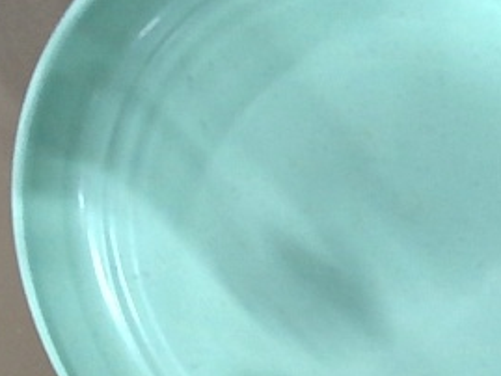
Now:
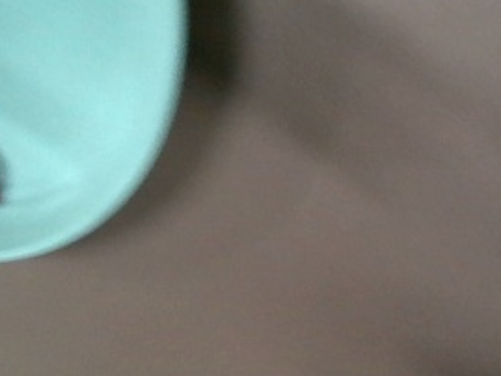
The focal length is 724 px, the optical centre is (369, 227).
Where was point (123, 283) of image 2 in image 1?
out of view
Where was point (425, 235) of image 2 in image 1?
out of view
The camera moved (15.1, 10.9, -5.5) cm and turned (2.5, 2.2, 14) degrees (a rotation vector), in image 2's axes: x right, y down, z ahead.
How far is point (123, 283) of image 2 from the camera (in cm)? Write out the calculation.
Same point in image 1: out of view, so can't triangulate
Depth: about 29.0 cm
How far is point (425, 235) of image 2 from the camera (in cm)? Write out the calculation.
Same point in image 1: out of view, so can't triangulate
Depth: about 26.0 cm
